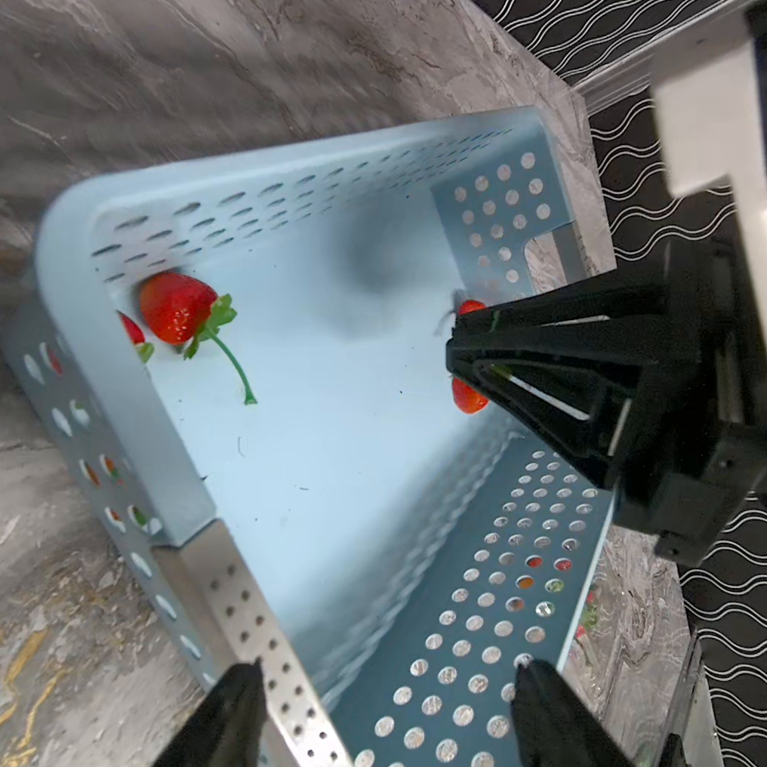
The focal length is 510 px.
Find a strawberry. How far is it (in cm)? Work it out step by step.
Pixel: (182, 309)
Opposite edges: (188, 358), (230, 302)
Span in pixels = √((230 - 188)² + (358 - 302)²) = 70 px
Actual span ≈ 2.6 cm
Depth = focal length × actual span / span in pixels = 510 × 2.6 / 70 = 18.9 cm
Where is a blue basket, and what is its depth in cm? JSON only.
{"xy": [348, 532], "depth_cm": 24.5}
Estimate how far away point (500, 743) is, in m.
0.19
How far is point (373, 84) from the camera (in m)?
0.31
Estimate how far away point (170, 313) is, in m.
0.18
